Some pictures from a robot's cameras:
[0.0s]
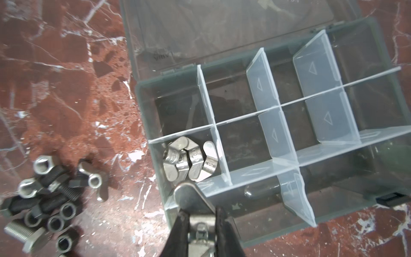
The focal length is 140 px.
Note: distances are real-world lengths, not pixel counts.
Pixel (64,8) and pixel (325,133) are 16.3 in apart.
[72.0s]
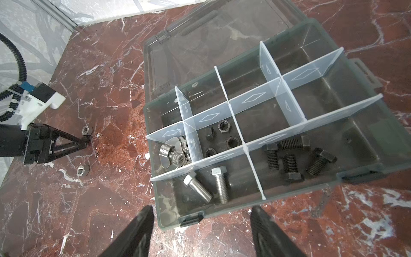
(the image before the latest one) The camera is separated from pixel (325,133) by 7.6 in.
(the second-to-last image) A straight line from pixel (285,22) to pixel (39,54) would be 14.5 in long.
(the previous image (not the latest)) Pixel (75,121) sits 8.2 in from the camera.
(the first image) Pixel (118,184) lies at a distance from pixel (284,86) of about 10.9 in.
